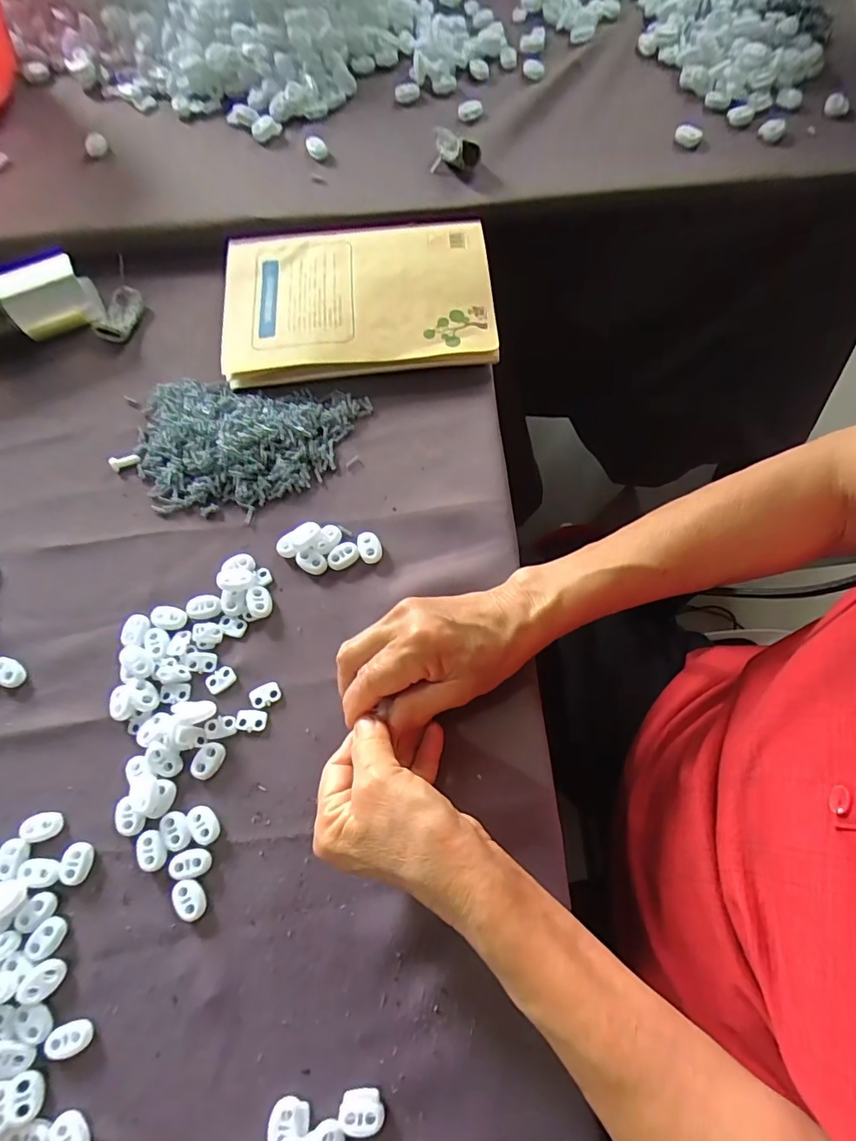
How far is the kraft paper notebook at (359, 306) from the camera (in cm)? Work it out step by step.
Endpoints: (221, 322), (493, 295)
True size ≈ 21.4 cm
Size in pixels = sqrt((493 - 221)^2 + (322 - 295)^2) = 273 px
Focal length ≈ 500 px
Depth = focal length * true size / size in pixels = 500 * 21.4 / 273 = 39.2 cm
